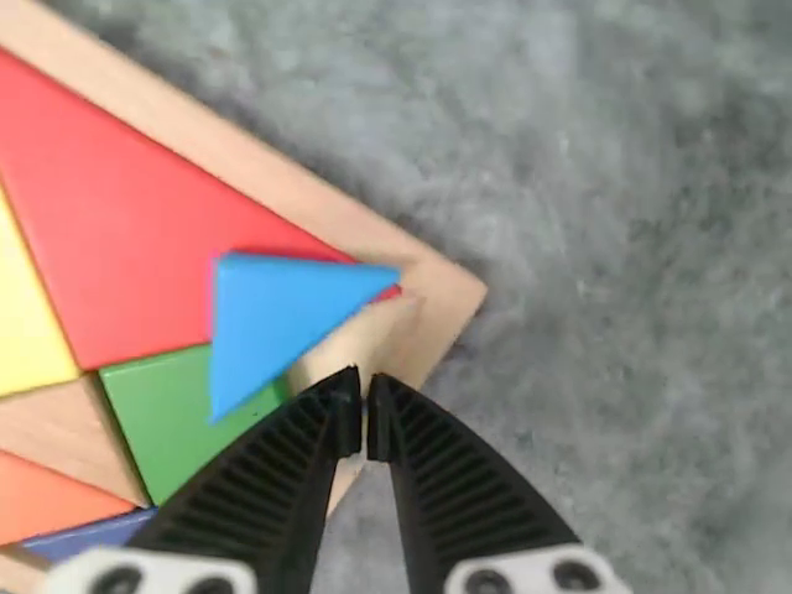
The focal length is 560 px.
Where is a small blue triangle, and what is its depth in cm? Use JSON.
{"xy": [279, 322], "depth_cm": 11.5}
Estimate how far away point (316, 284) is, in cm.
11.3
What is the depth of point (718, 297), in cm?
13.3
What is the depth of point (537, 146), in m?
0.12
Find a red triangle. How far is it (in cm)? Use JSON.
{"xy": [136, 236], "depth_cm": 11.2}
